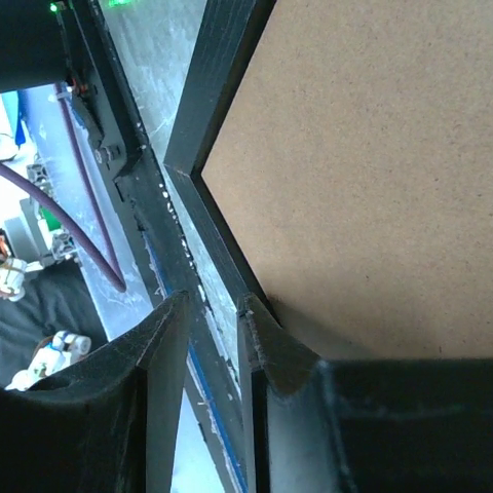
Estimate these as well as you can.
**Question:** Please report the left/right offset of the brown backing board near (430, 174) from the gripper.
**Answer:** 4.2 cm to the right

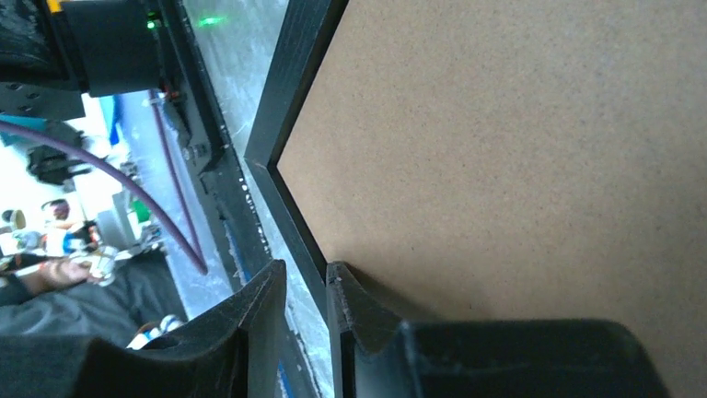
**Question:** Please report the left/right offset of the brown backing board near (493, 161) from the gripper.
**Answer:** 4.1 cm to the right

